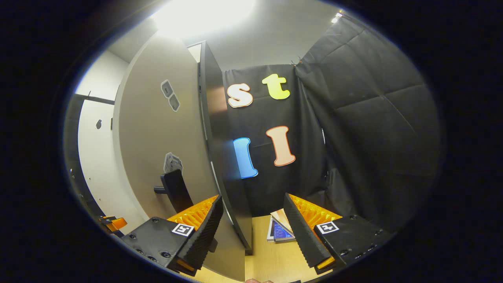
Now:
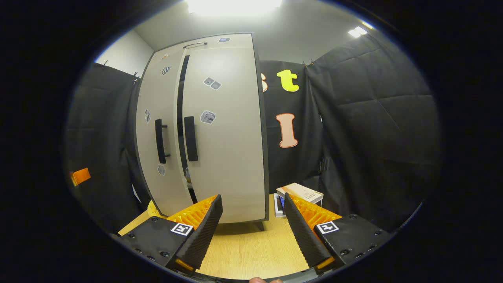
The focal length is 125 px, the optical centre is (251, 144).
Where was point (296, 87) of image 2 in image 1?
[286, 93]
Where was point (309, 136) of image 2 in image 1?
[308, 149]
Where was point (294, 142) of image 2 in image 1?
[292, 158]
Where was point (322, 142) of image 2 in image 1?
[324, 153]
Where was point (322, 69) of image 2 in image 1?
[312, 66]
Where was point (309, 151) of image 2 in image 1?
[311, 165]
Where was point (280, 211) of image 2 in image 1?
[272, 237]
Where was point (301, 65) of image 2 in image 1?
[290, 65]
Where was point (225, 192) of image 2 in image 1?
hidden
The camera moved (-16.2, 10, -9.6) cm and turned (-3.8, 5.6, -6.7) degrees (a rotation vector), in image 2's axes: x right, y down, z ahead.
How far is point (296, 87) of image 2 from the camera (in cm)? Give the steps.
Same point in image 1: (286, 93)
Lens distortion: too large to triangulate
Estimated depth ≈ 99.3 cm
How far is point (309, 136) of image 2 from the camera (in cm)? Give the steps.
Same point in image 1: (308, 149)
Lens distortion: small
Without the rotation = (308, 149) rotated by (3.8, -5.6, 6.7) degrees = (293, 146)
Shift in x = 293 - 309 = -16 px
Pixels from centre = 293 - 251 = 42 px
Depth = (focal length × move right - pixels from centre × move ahead) / shift = (125 × (-16.2) - 42 × (-9.6)) / (-16) = (-2025 - (-403.2)) / (-16) = -1621.8 / (-16) = 101.4 cm
